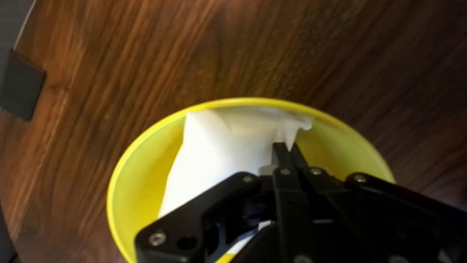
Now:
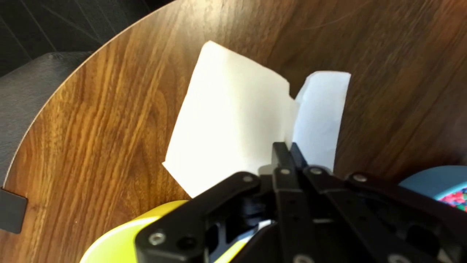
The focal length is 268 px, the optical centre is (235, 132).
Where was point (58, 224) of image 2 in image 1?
[82, 116]
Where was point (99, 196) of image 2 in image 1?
[143, 85]
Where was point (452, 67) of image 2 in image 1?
out of view
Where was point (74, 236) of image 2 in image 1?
[101, 137]
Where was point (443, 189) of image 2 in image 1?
out of view
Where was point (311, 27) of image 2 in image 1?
out of view
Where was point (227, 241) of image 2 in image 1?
on the gripper
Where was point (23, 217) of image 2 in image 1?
[37, 99]
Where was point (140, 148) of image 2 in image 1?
[216, 18]
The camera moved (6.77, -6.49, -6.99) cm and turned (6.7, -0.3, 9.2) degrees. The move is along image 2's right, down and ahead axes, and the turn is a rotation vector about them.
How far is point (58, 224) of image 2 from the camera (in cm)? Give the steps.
Same point in image 1: (82, 116)
Lens distortion: small
Without the rotation = (82, 116) rotated by (-6.7, 0.3, -9.2) degrees = (85, 172)
Parallax in y = 172 - 224 = -52 px
Pixels from centre = 172 - 132 = 40 px
Depth = (focal length * move down - pixels from centre * move ahead) / parallax = (268 * (-6.49) - 40 * (-6.99)) / (-52) = (-1739.32 - (-279.6)) / (-52) = -1459.72 / (-52) = 28.1 cm
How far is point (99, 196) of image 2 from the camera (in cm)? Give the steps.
Same point in image 1: (143, 85)
Lens distortion: small
Without the rotation = (143, 85) rotated by (-6.7, 0.3, -9.2) degrees = (142, 132)
Parallax in y = 132 - 196 = -64 px
Pixels from centre = 132 - 132 = 0 px
Depth = (focal length * move down - pixels from centre * move ahead) / parallax = (268 * (-6.49) - 0 * (-6.99)) / (-64) = (-1739.32 - 0) / (-64) = -1739.32 / (-64) = 27.2 cm
